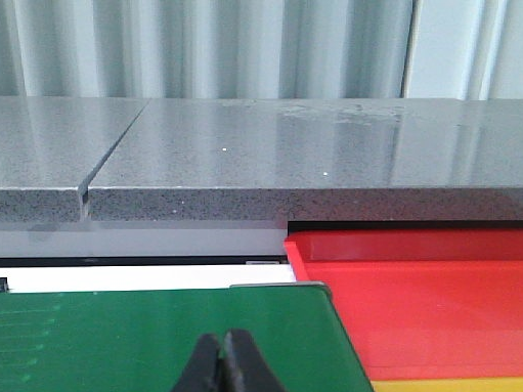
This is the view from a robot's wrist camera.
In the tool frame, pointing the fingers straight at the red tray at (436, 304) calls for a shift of 203 mm right and 166 mm down.
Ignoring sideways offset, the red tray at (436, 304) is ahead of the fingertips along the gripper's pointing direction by 340 mm.
